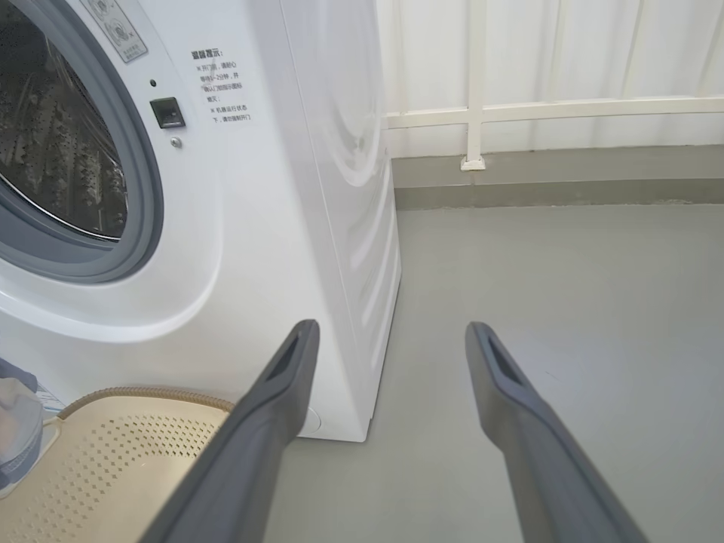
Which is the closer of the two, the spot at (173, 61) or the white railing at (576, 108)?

spot at (173, 61)

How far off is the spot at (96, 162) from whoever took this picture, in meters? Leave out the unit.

0.595

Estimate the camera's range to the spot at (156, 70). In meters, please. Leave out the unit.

0.261

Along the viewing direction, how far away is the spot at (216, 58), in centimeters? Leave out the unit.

23.3

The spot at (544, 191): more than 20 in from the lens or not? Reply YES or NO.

YES

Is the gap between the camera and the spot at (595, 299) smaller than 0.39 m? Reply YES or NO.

NO

